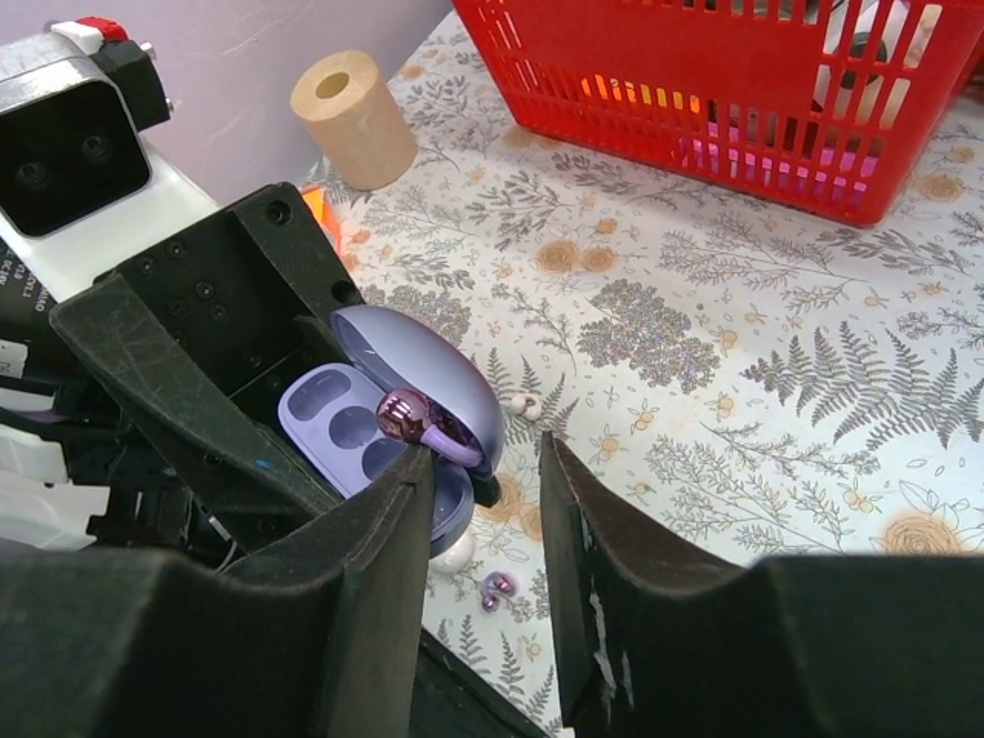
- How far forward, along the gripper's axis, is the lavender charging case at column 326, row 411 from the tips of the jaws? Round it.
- 2 centimeters ahead.
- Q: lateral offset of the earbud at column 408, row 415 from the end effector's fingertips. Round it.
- Roughly 2 centimeters left.
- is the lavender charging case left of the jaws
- Yes
